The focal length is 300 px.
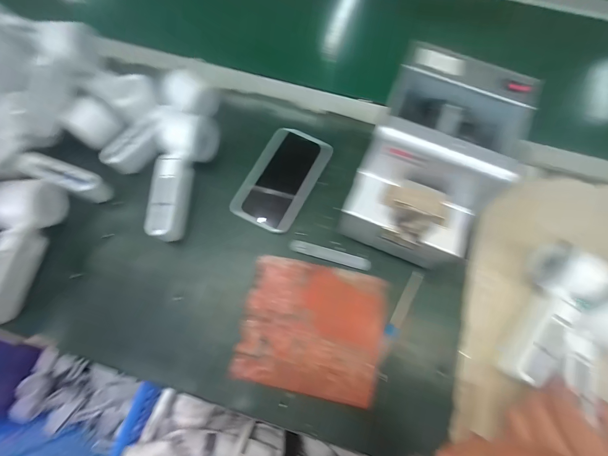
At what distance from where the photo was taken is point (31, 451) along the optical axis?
73.4cm

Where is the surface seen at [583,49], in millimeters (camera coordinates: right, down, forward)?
(752, -482, 800)

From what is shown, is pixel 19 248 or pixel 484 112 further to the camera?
pixel 19 248

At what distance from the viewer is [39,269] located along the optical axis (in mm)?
354

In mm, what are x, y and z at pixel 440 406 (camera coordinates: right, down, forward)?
(146, 191, 318)

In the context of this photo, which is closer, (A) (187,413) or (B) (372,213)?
(B) (372,213)

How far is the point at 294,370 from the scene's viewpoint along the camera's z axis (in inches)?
11.88

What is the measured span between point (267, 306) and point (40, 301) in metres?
0.271

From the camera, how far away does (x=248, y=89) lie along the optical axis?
1.457 ft

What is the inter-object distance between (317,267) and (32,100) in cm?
38.2

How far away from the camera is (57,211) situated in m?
0.363

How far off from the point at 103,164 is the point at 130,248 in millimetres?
110

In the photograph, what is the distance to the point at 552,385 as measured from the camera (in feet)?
0.974

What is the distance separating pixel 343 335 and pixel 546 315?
0.737 ft

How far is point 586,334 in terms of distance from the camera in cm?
31.2

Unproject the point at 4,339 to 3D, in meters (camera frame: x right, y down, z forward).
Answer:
(-0.330, 0.123, 0.327)

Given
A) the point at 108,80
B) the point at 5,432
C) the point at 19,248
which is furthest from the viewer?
the point at 5,432

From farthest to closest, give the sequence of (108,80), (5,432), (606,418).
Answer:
(5,432), (108,80), (606,418)

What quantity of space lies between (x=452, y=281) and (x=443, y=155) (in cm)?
17.6

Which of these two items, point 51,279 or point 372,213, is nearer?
point 372,213

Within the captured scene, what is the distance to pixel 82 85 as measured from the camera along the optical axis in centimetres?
40.2

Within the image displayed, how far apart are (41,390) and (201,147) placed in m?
0.965

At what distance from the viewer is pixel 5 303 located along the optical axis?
0.322 m
